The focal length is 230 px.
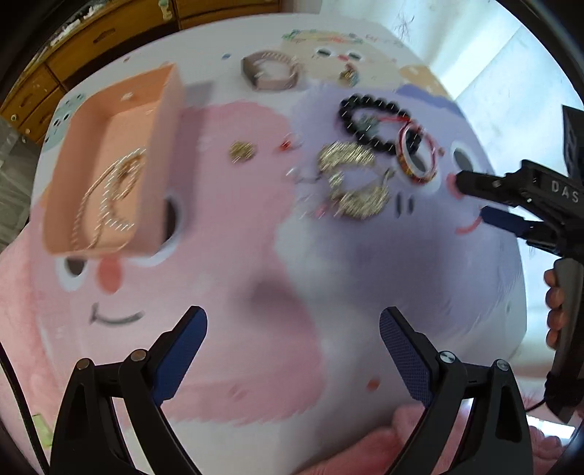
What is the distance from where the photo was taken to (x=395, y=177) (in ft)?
0.629

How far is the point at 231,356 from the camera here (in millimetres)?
155

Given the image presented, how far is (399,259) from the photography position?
180mm

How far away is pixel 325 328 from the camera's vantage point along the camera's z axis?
16.5 cm

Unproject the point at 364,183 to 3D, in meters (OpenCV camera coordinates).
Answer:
(0.066, -0.056, 0.187)

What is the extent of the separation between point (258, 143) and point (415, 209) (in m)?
0.158

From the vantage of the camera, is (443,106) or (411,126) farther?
(443,106)

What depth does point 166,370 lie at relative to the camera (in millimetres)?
66

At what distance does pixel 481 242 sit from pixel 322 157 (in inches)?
8.35

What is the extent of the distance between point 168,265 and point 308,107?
196 millimetres

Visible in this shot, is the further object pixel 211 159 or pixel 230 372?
pixel 211 159

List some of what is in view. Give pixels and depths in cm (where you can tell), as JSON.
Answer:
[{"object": "small gold earring", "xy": [241, 152], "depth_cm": 17.8}, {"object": "pearl necklace", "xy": [106, 197]}, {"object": "orange tray", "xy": [110, 161], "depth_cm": 16.4}, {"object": "tiny red ring", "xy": [288, 144]}, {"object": "grey watch", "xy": [270, 71], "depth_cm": 19.9}]

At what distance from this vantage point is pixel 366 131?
0.185 m

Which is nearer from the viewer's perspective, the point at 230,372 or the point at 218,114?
the point at 230,372

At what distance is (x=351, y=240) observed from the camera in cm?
17.8

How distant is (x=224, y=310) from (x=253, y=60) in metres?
0.263

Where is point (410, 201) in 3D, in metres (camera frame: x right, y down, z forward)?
(0.114, -0.044, 0.190)

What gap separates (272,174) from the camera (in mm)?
179
